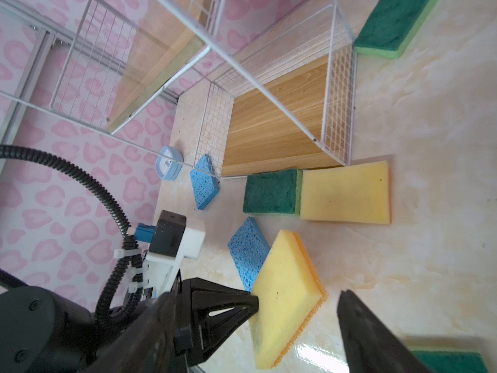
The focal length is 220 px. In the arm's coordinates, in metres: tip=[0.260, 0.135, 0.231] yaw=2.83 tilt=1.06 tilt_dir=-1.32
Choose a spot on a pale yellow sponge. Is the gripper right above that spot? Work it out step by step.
Pale yellow sponge: at (288, 288)
Spot straight below the gripper: (395, 283)
Gap right in the image ~ -0.055 m
Gap up in the image ~ -0.002 m
Image right, in the arm's axes = (cos(yaw), sin(yaw)) = (cos(2.83), sin(2.83)) = (-0.952, 0.307)
Image up, in the arm's axes = (-sin(yaw), cos(yaw)) = (-0.307, -0.952)
Move = gap right * image right + gap up * image up = -0.055 * (-0.952, 0.307) + (-0.002) * (-0.307, -0.952) = (0.053, -0.015) m
Target = tip + move = (0.260, 0.135) + (0.053, -0.015) = (0.313, 0.120) m
Distance to move = sqrt(0.053**2 + (-0.015)**2) = 0.055 m
Lined up (within 0.02 m)? 0.055 >= 0.02, so no
